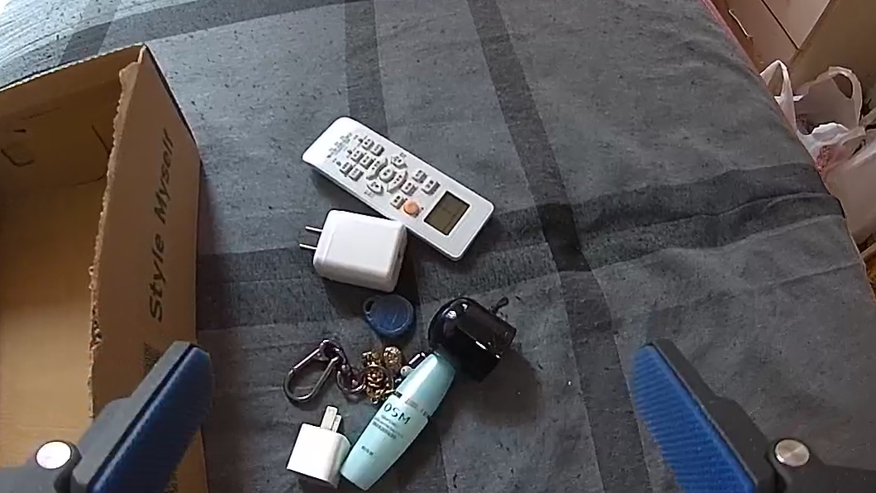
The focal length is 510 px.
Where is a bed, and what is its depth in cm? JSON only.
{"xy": [602, 88], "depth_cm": 39.9}
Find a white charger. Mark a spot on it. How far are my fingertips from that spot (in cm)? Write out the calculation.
Where the fingertips would meet: pixel (430, 339), depth: about 12.9 cm
White charger: pixel (357, 249), depth: about 30.8 cm
Ahead = object depth - fingertip depth = 30.8 - 12.9 = 17.9 cm
Right of the fingertips: about -4.3 cm
Down from the fingertips: about -0.6 cm
Total distance = sqrt(ahead^2 + right^2 + down^2) = sqrt(17.9^2 + (-4.3)^2 + (-0.6)^2) = 18.4 cm
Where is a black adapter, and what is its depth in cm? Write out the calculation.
Position in the image: (471, 327)
Opposite edges: (437, 309), (501, 358)
Apparent size = sqrt((501 - 437)^2 + (358 - 309)^2) = 81 px
Real size: about 4.4 cm
Distance from the camera = focal length * real size / apparent size = 510 * 4.4 / 81 = 27.7 cm
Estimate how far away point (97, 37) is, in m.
0.448
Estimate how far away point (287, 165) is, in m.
0.364
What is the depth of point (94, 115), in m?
0.309
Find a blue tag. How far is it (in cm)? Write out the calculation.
Position in the image: (386, 314)
Opposite edges: (364, 319), (416, 319)
Apparent size = 416 - 364 = 52 px
Real size: about 3.3 cm
Distance from the camera = focal length * real size / apparent size = 510 * 3.3 / 52 = 32.4 cm
